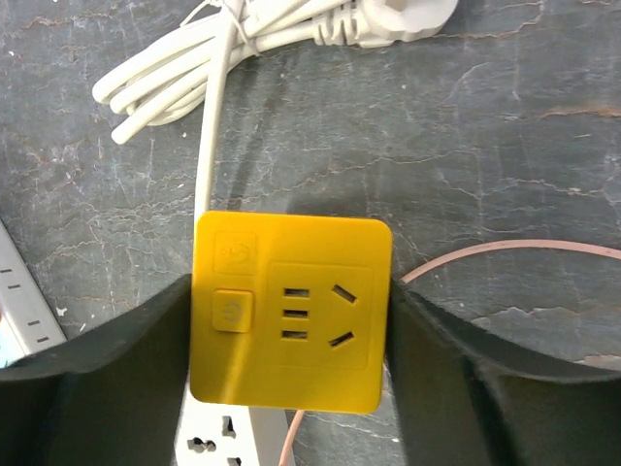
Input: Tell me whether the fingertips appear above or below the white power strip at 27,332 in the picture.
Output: above
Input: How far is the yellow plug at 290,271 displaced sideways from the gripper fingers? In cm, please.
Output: 0.1 centimetres to the right
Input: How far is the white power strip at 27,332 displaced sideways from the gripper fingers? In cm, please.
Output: 16.6 centimetres to the left
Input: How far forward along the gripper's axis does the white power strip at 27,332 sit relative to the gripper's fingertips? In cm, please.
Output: about 3.6 centimetres
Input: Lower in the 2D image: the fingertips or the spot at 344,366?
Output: the spot at 344,366
